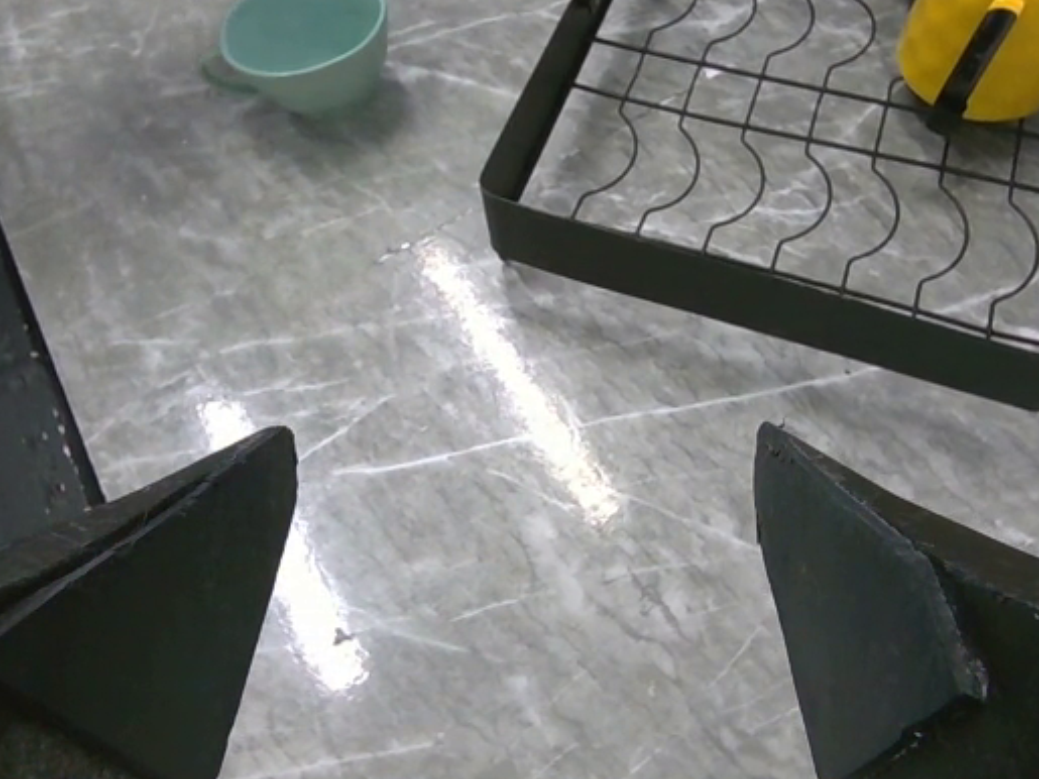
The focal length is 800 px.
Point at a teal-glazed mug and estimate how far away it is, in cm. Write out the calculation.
Location: (305, 39)
Opposite edges: (232, 9), (384, 61)
Apparent size = sqrt((384 - 232)^2 + (61 - 9)^2) = 161 px
True size: about 9.4 cm
Distance from the camera = focal length * true size / apparent size = 800 * 9.4 / 161 = 46.7 cm
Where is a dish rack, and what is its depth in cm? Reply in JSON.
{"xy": [719, 152], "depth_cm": 45.5}
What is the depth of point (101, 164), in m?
0.49
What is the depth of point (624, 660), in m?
0.34
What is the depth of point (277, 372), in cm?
41.7
